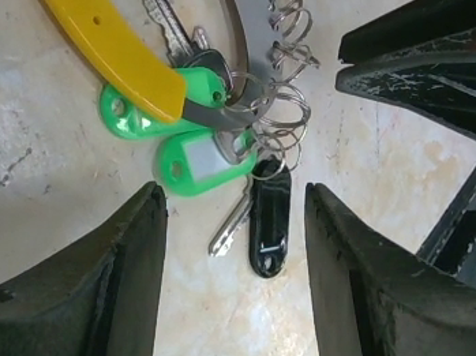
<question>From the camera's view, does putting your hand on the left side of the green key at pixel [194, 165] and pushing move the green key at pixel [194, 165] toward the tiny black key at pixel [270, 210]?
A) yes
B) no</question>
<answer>A</answer>
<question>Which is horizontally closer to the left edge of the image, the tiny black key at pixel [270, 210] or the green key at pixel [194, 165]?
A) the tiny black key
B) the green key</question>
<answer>B</answer>
